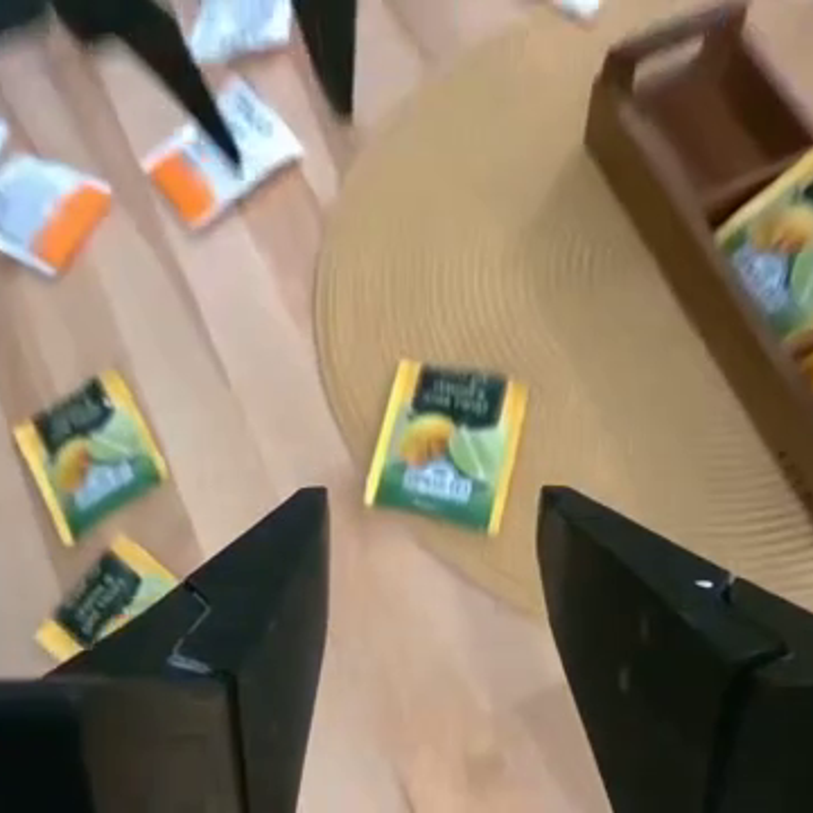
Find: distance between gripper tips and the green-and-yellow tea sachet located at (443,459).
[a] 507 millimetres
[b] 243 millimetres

[b] 243 millimetres

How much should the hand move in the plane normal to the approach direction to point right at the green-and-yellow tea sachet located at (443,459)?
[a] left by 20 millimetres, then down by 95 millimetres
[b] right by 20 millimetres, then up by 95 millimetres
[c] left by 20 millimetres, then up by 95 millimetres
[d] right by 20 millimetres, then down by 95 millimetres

[d] right by 20 millimetres, then down by 95 millimetres

